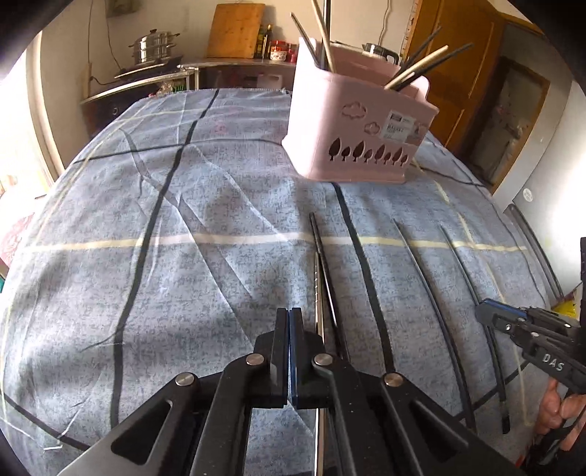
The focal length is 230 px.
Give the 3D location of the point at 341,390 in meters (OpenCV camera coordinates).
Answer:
(0.015, 0.040, 0.058)

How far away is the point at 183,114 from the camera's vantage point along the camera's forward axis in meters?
0.295

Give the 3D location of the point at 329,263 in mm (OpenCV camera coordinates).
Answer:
(28, 5, 157)

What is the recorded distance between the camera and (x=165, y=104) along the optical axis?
1.084ft

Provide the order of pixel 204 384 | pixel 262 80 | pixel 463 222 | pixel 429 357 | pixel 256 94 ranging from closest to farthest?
pixel 204 384
pixel 429 357
pixel 463 222
pixel 256 94
pixel 262 80

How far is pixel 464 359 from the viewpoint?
0.404 ft

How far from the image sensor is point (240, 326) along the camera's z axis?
0.399 feet

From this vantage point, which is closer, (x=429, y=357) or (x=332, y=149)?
(x=429, y=357)

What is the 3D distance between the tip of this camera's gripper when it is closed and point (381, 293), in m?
0.068

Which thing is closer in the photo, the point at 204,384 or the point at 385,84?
the point at 204,384

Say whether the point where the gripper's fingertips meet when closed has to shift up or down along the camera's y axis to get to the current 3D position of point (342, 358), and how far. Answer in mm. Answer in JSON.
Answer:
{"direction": "down", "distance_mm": 25}

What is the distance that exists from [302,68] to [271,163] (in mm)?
110

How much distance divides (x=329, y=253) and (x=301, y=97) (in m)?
0.161

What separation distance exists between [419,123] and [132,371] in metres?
0.323

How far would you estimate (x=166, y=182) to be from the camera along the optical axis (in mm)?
183

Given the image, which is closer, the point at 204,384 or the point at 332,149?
the point at 204,384

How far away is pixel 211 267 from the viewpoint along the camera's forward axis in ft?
0.460

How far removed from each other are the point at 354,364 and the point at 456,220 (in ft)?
0.739

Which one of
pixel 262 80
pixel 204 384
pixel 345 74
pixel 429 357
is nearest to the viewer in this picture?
pixel 204 384

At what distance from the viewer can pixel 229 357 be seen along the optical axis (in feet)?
0.361

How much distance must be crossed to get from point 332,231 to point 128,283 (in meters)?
0.157

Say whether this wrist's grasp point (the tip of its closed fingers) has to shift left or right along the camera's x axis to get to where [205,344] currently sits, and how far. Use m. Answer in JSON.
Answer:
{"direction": "left", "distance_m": 0.047}

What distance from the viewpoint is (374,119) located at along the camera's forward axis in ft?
0.568

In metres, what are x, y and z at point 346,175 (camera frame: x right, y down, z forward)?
(0.060, -0.086, 0.223)

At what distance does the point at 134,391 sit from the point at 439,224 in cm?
30.3

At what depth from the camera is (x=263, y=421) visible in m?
0.092

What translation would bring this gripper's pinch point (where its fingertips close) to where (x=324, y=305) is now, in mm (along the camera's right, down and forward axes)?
(22, -4, 7)
